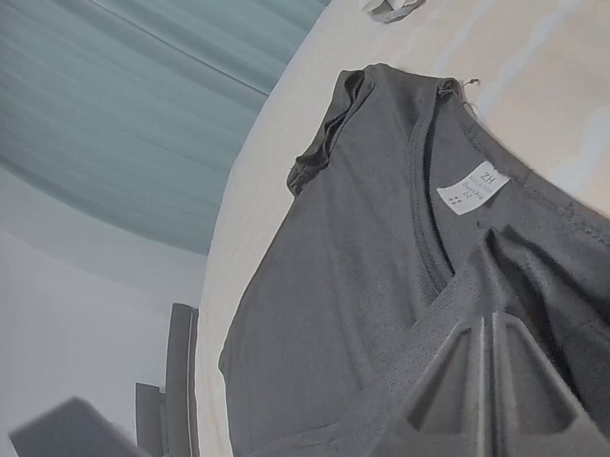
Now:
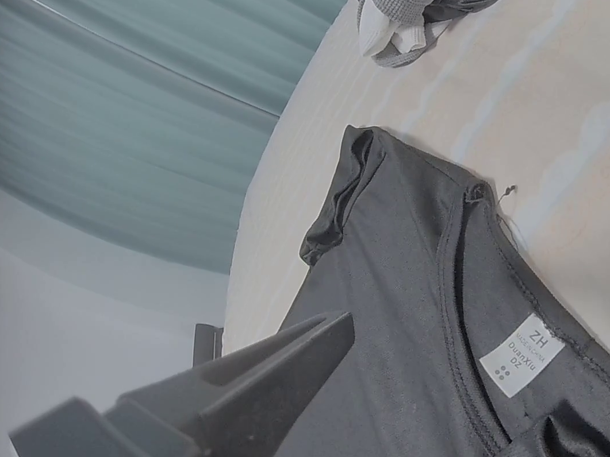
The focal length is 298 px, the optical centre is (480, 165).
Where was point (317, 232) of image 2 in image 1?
[306, 155]
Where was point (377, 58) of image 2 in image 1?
[373, 14]
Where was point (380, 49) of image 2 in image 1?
[377, 4]
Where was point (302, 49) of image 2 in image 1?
[298, 30]
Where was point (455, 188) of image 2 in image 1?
[430, 87]
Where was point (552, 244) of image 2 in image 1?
[503, 111]
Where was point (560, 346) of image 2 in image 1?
[505, 180]
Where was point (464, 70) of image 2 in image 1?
[447, 14]
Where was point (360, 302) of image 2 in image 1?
[339, 208]
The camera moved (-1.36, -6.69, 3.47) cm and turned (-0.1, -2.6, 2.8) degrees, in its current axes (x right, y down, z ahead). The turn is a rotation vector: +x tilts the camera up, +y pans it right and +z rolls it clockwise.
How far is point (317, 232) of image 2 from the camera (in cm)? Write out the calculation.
Same point in image 1: (306, 155)
Lens distortion: too large to triangulate
Depth ≈ 26.7 cm
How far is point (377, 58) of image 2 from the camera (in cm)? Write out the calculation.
Same point in image 1: (373, 14)
Lens distortion: too large to triangulate
Depth ≈ 31.8 cm
